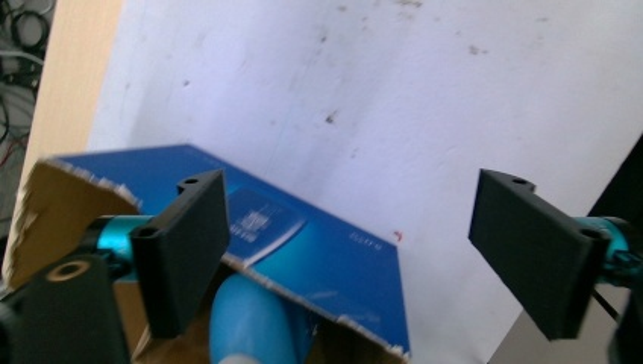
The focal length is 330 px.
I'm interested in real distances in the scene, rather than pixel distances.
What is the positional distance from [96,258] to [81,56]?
1.315 feet

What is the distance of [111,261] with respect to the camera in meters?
0.075

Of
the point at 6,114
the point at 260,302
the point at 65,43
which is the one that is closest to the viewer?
the point at 260,302

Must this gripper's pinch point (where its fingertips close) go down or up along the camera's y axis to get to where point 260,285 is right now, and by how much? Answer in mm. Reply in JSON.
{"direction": "down", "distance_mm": 60}

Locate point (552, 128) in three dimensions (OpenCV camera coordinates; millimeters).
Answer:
(209, -49, 296)

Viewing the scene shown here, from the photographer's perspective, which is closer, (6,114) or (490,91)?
(490,91)

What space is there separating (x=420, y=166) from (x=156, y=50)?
0.965ft

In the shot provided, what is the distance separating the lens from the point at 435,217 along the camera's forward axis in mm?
326

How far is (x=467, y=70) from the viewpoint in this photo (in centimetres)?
29.8

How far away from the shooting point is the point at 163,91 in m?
0.347

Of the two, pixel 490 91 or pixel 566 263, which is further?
pixel 490 91

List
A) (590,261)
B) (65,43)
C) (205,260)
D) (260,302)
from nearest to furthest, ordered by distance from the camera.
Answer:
(590,261)
(205,260)
(260,302)
(65,43)

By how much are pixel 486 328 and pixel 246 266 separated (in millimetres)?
282

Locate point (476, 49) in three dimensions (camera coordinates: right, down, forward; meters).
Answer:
(0.139, -0.119, 0.294)

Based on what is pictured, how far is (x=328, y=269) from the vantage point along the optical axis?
0.225 metres

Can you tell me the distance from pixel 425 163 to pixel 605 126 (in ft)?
0.517

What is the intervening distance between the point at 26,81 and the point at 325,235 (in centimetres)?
142.1

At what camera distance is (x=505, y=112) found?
0.300 metres

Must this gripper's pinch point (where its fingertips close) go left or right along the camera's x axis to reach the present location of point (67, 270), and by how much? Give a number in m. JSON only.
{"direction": "left", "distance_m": 0.060}

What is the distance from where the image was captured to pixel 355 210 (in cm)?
33.7

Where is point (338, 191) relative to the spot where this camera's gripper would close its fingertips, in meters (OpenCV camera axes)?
(0.008, 0.002, 0.223)

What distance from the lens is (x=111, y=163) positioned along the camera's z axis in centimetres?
21.9

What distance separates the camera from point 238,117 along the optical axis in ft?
1.110

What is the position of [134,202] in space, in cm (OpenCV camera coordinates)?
(-10.7, 1.2, 18.7)

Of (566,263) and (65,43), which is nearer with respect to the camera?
(566,263)

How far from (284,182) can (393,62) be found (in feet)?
0.520

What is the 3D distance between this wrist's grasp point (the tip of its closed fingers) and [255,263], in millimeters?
101
